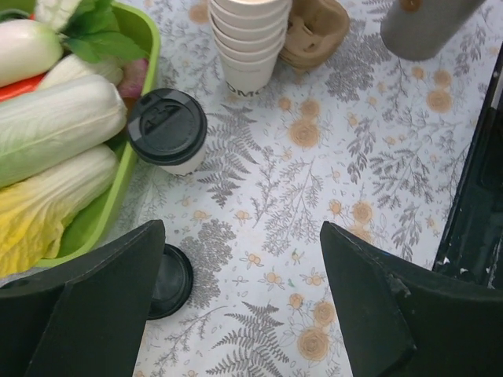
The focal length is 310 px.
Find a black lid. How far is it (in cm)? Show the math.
Position in the image: (167, 122)
Opposite edges: (127, 126), (206, 126)
Size in the image = 206 - 127 = 79 px
Physical size ≈ 8.4 cm
Distance = focal length * physical size / size in the image = 310 * 8.4 / 79 = 33.0 cm
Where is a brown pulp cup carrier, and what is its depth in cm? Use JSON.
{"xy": [318, 23], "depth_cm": 44.4}
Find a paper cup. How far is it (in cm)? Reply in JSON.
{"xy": [247, 78], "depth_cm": 40.4}
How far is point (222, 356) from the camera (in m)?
0.392
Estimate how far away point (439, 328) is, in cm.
6.0
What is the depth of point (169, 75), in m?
0.480
